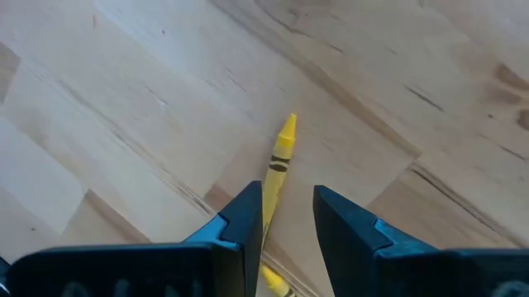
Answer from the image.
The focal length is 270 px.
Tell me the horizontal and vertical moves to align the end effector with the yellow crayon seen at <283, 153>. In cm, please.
left: 0.4 cm, then up: 0.9 cm

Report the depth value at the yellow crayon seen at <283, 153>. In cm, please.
about 12.6 cm

